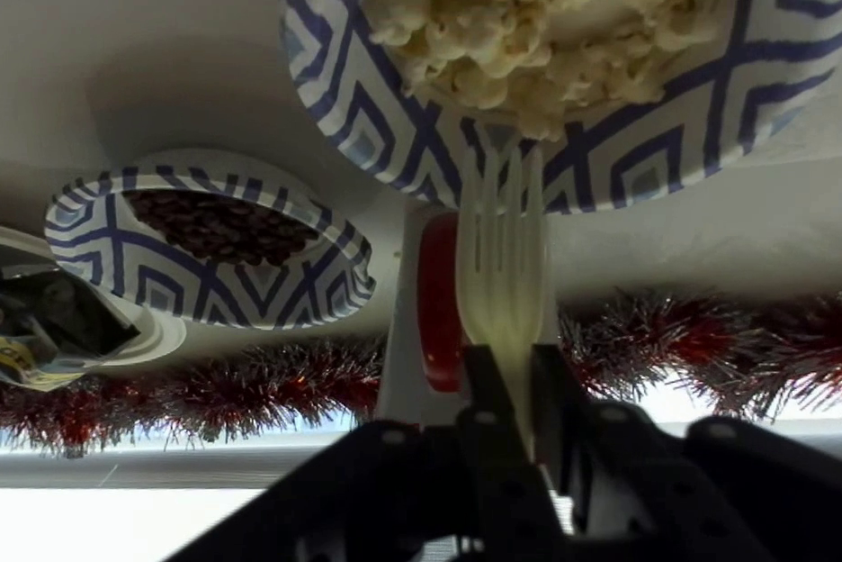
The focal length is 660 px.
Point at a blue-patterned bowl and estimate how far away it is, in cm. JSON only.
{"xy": [306, 293], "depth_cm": 35.6}
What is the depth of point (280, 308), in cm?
36.3
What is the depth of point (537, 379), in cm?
15.6
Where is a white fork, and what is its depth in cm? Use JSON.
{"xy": [502, 261], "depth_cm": 17.9}
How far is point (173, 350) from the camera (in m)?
0.518
